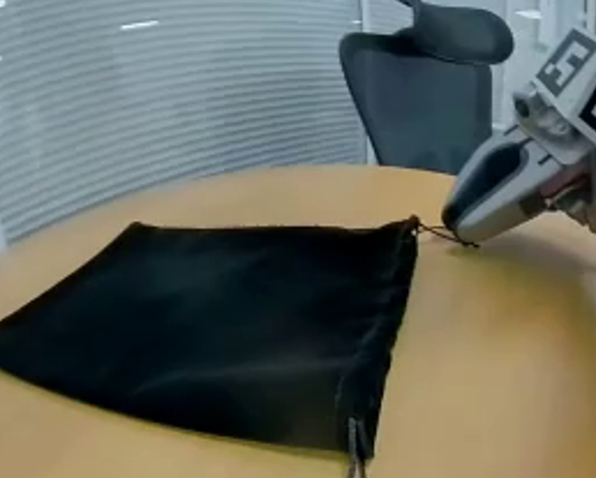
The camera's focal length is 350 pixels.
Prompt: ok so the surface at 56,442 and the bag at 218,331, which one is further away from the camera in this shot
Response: The bag at 218,331 sits farther back.

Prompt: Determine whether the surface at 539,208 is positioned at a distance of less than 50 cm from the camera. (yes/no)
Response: yes

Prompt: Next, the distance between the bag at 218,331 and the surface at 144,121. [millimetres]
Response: roughly 734 mm

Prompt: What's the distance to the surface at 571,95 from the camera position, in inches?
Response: That's 8.6 in.

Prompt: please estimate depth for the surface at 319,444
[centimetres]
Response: It's 13.3 cm away.

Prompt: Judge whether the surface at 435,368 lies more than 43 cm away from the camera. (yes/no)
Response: no

